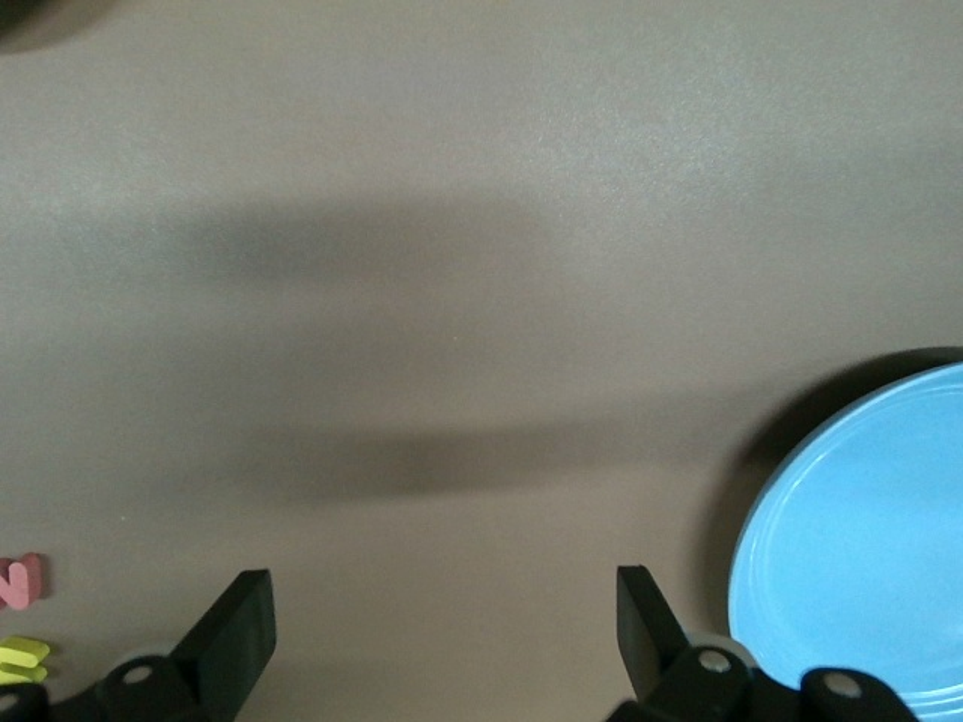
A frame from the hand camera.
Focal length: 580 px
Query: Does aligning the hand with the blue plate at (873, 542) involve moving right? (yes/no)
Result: yes
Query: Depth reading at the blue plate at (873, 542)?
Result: about 0.259 m
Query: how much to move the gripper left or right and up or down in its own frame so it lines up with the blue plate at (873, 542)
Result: 0.186 m right, 0.032 m down
